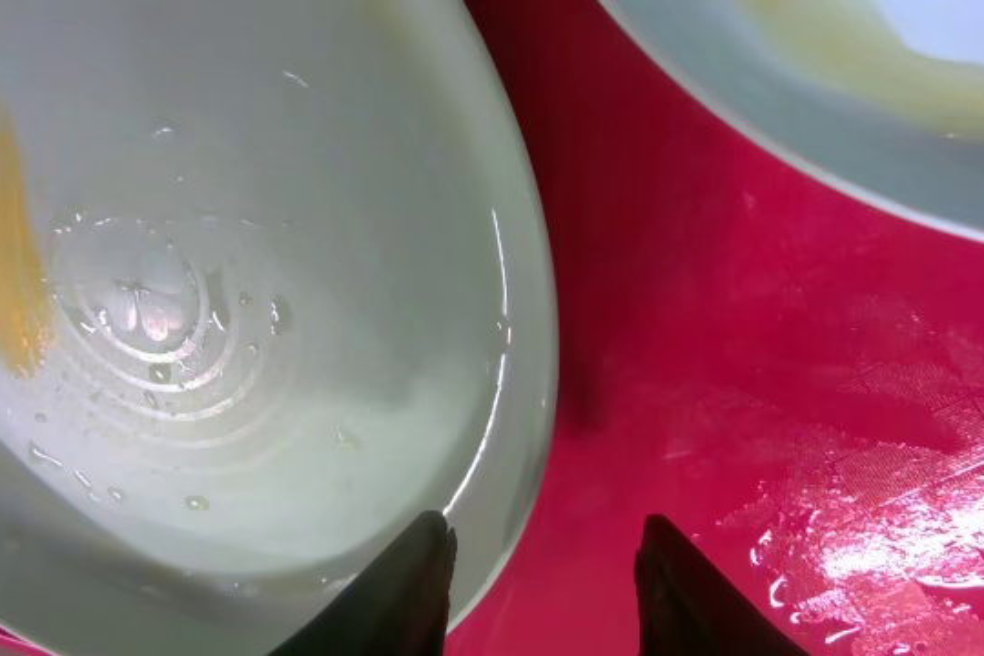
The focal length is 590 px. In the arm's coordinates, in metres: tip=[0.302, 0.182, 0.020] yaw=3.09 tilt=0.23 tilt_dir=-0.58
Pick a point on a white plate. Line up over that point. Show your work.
White plate: at (287, 392)
Where the gripper would land: (565, 460)
Offset right in the picture ≈ -0.053 m
Offset up in the picture ≈ 0.014 m
Picture right, in the arm's axes = (cos(yaw), sin(yaw)) = (cos(3.09), sin(3.09)) = (-0.999, 0.052)
Picture up, in the arm's axes = (-sin(yaw), cos(yaw)) = (-0.052, -0.999)
Move = offset right × picture right + offset up × picture up = -0.053 × (-0.999, 0.052) + 0.014 × (-0.052, -0.999) = (0.052, -0.017) m
Target = tip + move = (0.302, 0.182) + (0.052, -0.017) = (0.354, 0.165) m
Length of the move = √(0.052² + (-0.017)²) = 0.055 m
Lined up to begin with (within 0.02 m)? 0.055 ≥ 0.02, so no
